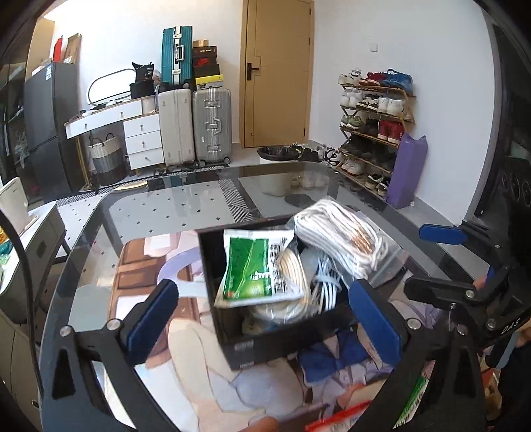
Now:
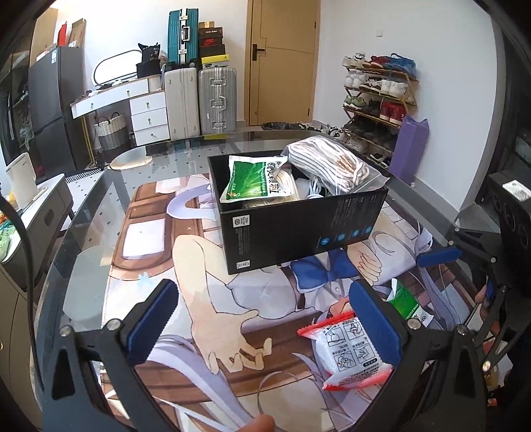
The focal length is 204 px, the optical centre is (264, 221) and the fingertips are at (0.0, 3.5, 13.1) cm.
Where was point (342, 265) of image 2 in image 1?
[352, 349]
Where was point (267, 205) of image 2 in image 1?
[274, 327]
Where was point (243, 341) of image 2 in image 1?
out of view
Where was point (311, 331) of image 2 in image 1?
[318, 428]
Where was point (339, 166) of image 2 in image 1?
[355, 247]
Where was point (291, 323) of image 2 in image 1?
[298, 419]
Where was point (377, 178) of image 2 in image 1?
[396, 255]
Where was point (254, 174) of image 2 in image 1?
[255, 260]
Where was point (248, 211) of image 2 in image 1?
[254, 337]
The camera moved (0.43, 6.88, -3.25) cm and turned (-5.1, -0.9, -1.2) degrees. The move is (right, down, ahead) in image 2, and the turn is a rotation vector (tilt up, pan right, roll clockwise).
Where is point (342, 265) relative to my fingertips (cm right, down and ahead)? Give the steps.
Match in image 1: (352, 349)
Lens distortion: too large to triangulate
Depth by eye ≈ 20.3 cm
Right of the camera ≈ 8.4 cm
Down from the camera ≈ 4.7 cm
From the fingertips = (right, down, depth) - fingertips = (8.4, 4.7, 20.3) - (0.0, 3.5, 13.1) = (8.4, 1.2, 7.2) cm
Is that point where the fingertips would close? no
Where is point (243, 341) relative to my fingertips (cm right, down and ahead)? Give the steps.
Match in image 1: out of view, so can't triangulate
Depth by eye ≈ 13.9 cm
Right of the camera ≈ -1.6 cm
Down from the camera ≈ 9.3 cm
From the fingertips = (right, down, depth) - fingertips = (-1.6, 9.3, 13.9) - (0.0, 3.5, 13.1) = (-1.6, 5.8, 0.8) cm
Is that point where the fingertips would close? no
